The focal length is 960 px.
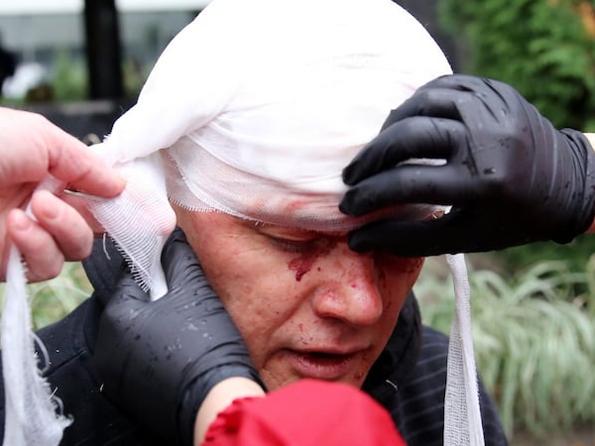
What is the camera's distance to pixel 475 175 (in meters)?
1.66

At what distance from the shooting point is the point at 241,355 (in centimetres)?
162

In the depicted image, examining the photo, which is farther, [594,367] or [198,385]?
[594,367]

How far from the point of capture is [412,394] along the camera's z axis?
2.40 metres

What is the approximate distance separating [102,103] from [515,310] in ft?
26.0

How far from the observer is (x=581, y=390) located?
4.41 meters

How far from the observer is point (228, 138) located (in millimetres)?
1777

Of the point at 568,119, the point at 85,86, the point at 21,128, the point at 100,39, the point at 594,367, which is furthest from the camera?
the point at 85,86

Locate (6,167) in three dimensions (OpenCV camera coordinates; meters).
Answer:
(-0.46, -0.09, 1.55)

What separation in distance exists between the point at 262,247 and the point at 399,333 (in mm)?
496

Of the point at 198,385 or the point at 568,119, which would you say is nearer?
the point at 198,385

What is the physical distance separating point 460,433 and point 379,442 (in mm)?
754

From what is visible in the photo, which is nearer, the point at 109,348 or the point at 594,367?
the point at 109,348

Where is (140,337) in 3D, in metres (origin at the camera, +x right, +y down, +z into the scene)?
(-0.27, 0.19, 1.65)

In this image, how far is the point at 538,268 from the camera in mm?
5037

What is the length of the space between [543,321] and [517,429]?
0.54 meters

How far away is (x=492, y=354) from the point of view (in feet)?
14.6

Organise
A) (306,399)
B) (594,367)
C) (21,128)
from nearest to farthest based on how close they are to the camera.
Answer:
(306,399) → (21,128) → (594,367)

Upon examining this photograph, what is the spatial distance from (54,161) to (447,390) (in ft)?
3.11

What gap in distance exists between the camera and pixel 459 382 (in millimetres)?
2024

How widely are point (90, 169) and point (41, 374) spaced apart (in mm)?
498

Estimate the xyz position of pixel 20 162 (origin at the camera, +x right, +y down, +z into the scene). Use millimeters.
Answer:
(-446, -98, 1566)

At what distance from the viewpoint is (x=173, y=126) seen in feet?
5.75
